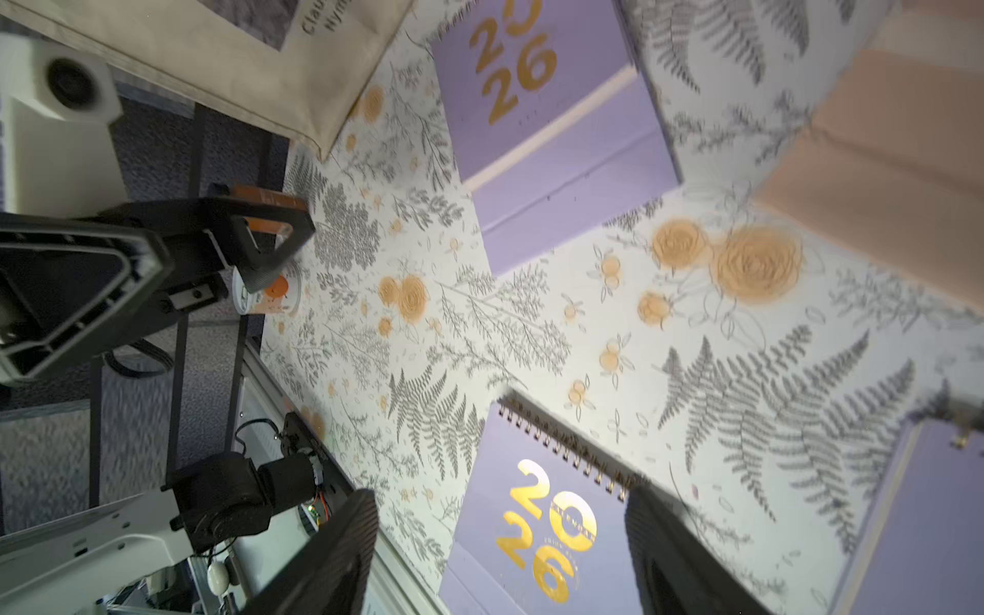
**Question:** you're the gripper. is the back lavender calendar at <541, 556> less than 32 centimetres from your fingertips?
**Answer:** Yes.

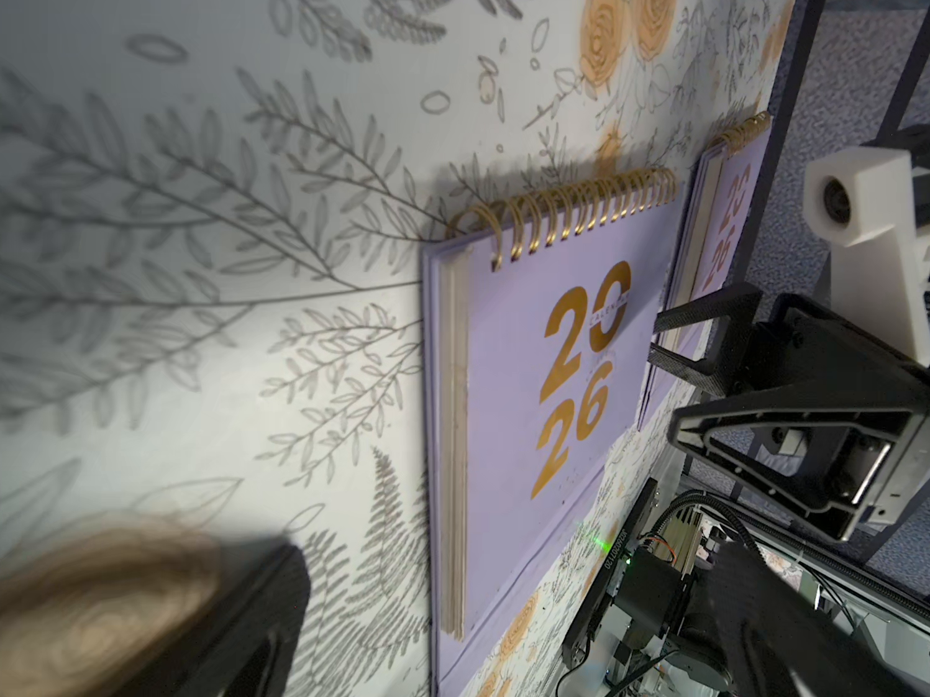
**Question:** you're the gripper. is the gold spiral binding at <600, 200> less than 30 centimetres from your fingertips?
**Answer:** Yes.

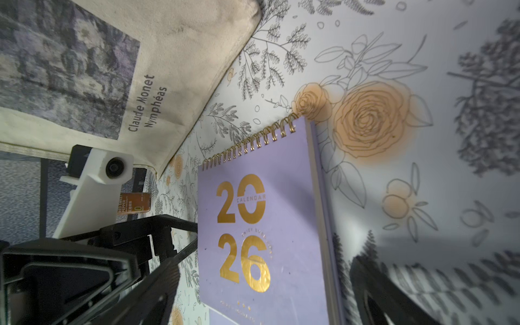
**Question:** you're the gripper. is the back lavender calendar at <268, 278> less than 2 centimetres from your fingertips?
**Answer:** No.

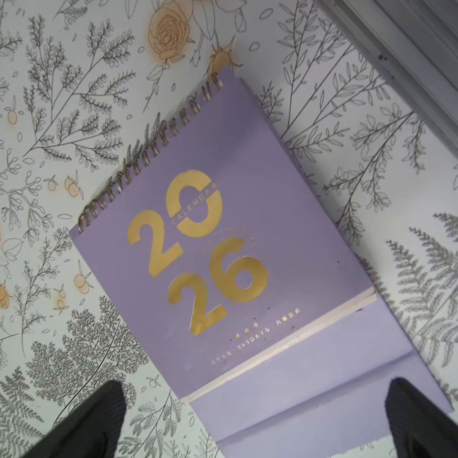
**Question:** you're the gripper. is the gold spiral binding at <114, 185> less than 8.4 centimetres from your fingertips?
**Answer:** No.

